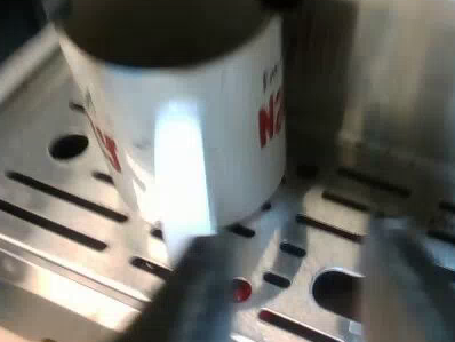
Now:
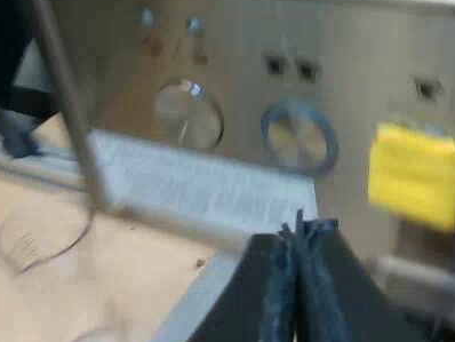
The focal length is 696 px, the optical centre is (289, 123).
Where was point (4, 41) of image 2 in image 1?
out of view
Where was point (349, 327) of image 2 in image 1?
on the gripper
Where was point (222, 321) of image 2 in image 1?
on the gripper
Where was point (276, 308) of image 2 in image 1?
on the gripper
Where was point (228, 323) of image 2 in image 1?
on the gripper
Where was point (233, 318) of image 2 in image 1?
on the gripper
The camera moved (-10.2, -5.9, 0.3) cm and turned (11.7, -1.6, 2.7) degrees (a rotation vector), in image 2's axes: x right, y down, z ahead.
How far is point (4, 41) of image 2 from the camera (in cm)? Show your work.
Same point in image 1: out of view, so can't triangulate
Depth ≈ 72.2 cm
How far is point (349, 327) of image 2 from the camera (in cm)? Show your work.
Same point in image 1: it moves with the camera, so can't triangulate
Depth ≈ 8.4 cm
